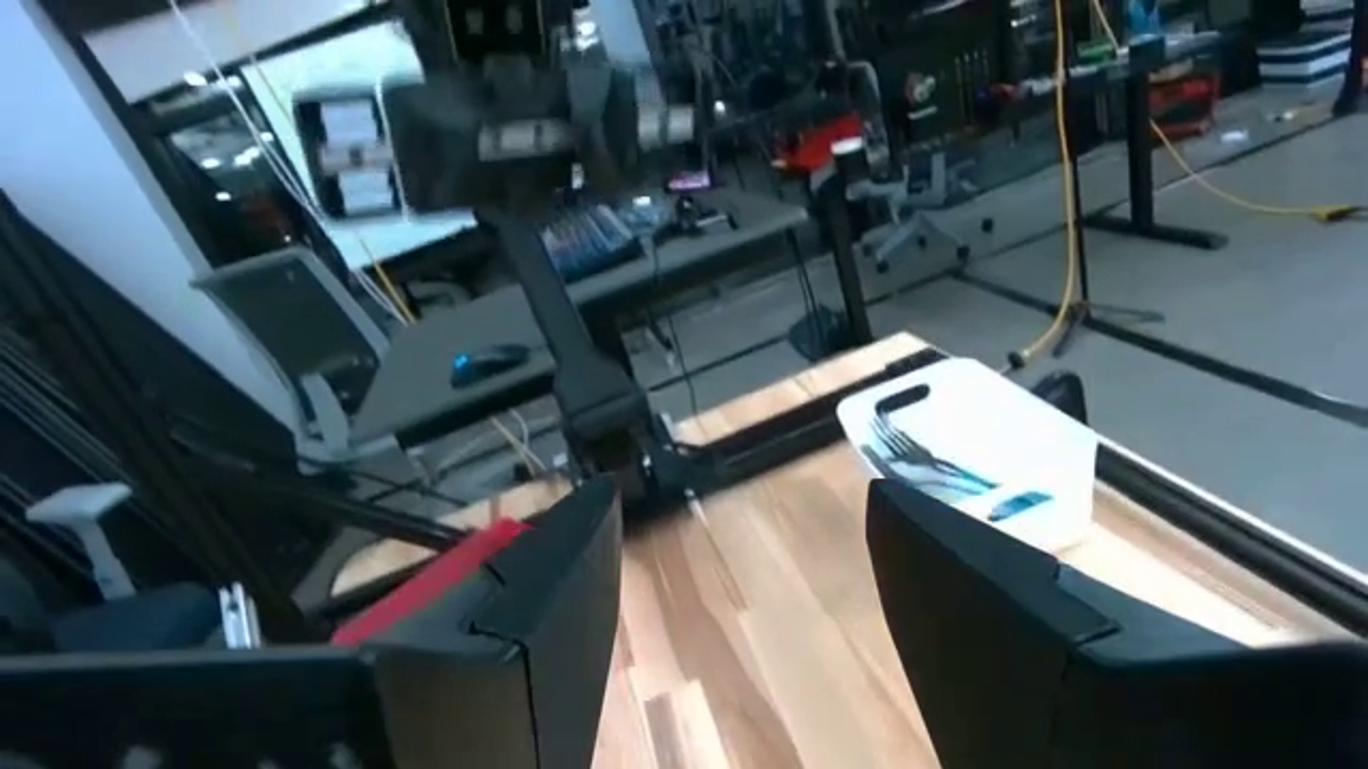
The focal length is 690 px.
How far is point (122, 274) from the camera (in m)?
2.696
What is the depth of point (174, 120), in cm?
291.5
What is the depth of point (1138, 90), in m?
2.884
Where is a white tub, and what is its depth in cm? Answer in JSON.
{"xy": [1005, 436], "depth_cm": 57.7}
